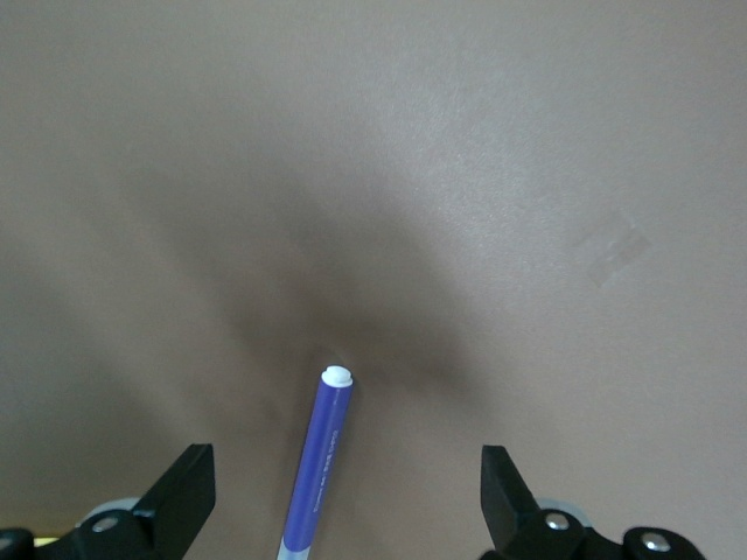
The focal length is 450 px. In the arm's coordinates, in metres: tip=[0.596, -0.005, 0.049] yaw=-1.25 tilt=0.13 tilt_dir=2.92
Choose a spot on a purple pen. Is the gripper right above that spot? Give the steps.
Purple pen: at (335, 385)
Spot straight below the gripper: (363, 389)
Offset right in the picture ≈ -0.012 m
Offset up in the picture ≈ 0.006 m
Picture right, in the arm's axes = (cos(yaw), sin(yaw)) = (cos(-1.25), sin(-1.25)) = (0.315, -0.949)
Picture up, in the arm's axes = (-sin(yaw), cos(yaw)) = (0.949, 0.315)
Move = offset right × picture right + offset up × picture up = -0.012 × (0.315, -0.949) + 0.006 × (0.949, 0.315) = (0.002, 0.013) m
New position = tip + move = (0.596, -0.005) + (0.002, 0.013) = (0.598, 0.008) m
Distance to move = √(0.002² + 0.013²) = 0.013 m
Lined up (within 0.02 m)? 0.013 < 0.02, so yes
